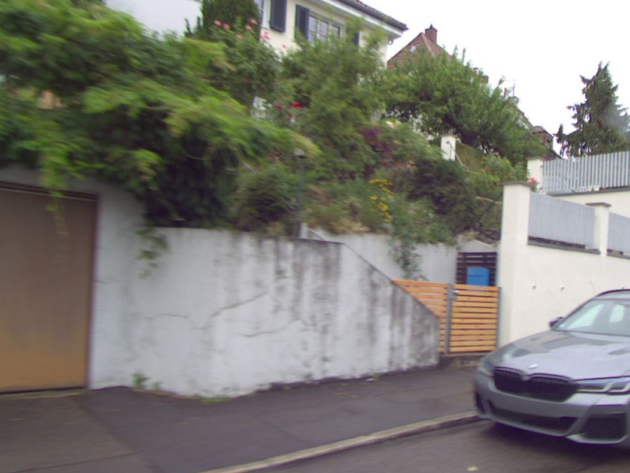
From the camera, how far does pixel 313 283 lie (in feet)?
26.0

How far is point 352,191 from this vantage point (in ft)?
34.5

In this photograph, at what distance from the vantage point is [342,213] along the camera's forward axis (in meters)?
9.75

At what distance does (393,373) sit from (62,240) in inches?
182

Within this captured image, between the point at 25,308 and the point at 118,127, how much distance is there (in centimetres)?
226

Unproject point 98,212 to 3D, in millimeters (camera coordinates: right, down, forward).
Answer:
(-2629, -268, 7673)

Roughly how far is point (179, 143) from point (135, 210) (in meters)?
1.38

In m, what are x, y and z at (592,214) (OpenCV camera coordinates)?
(5.71, -0.45, 11.76)

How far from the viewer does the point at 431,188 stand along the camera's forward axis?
11945 mm

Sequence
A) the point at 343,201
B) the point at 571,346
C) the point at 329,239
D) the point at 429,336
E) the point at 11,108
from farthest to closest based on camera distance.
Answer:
the point at 343,201, the point at 329,239, the point at 429,336, the point at 11,108, the point at 571,346

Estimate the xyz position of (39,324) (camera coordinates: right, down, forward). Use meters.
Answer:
(-3.17, 0.99, 7.23)

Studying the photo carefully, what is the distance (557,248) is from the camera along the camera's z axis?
1077cm

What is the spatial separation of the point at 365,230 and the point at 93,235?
166 inches

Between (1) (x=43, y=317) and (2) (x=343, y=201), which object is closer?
(1) (x=43, y=317)

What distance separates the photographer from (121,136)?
7.76 metres

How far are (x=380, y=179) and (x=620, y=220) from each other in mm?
5405

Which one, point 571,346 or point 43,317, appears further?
point 43,317

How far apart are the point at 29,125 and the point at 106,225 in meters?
1.51

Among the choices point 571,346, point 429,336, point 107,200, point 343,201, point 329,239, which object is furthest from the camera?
point 343,201

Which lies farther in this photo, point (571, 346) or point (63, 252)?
point (63, 252)

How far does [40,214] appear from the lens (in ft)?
23.9

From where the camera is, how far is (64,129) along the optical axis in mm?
7176

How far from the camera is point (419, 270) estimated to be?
1056cm
